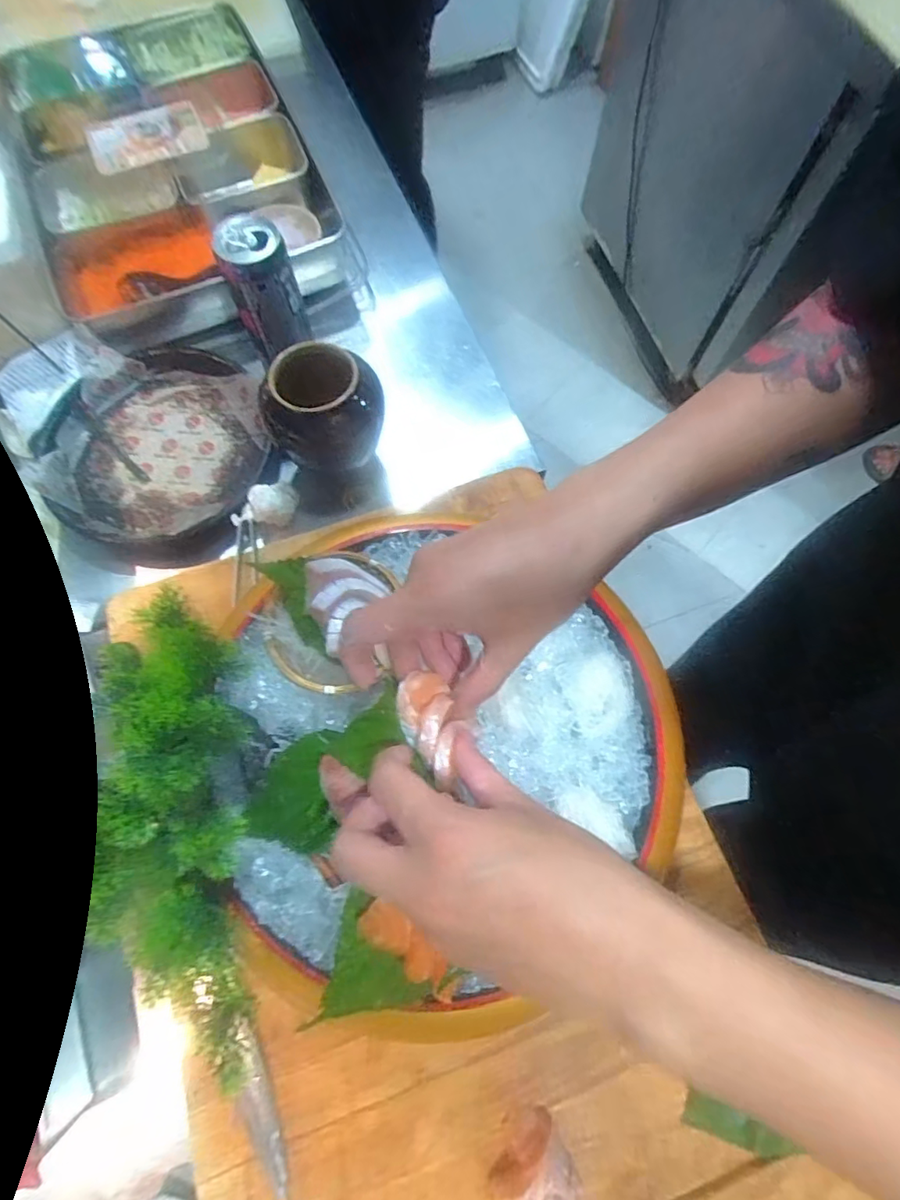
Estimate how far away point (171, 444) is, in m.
0.50
